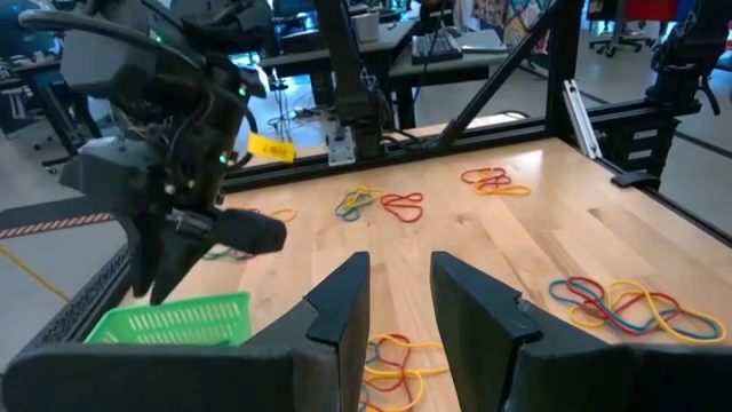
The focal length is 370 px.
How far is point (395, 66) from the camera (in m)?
1.158
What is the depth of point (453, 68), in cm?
108.4
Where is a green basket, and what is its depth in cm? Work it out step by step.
Pixel: (201, 321)
Endpoints: (95, 327), (248, 318)
Apparent size = √((248 - 95)² + (327 - 318)²) = 153 px
Real size ≈ 15.4 cm
Depth = focal length × real size / apparent size = 370 × 15.4 / 153 = 37.2 cm
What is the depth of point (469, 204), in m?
0.555
